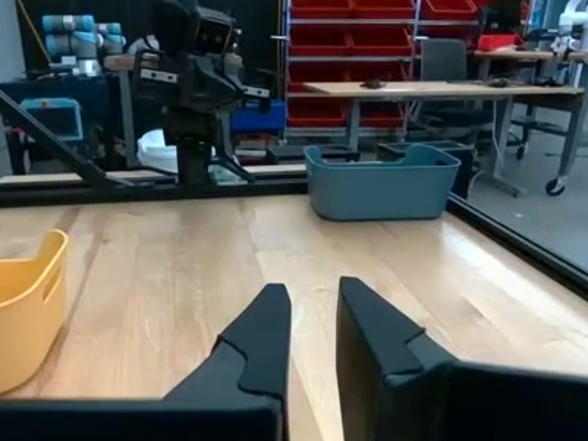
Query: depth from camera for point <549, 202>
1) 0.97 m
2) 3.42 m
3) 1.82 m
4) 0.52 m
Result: 2
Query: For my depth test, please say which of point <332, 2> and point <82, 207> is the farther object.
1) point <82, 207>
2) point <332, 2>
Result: 2
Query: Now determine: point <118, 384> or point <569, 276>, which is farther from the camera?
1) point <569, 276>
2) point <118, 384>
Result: 1
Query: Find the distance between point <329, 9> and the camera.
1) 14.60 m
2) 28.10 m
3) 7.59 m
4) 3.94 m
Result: 4
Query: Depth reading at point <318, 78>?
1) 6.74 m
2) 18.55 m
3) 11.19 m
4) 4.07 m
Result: 4
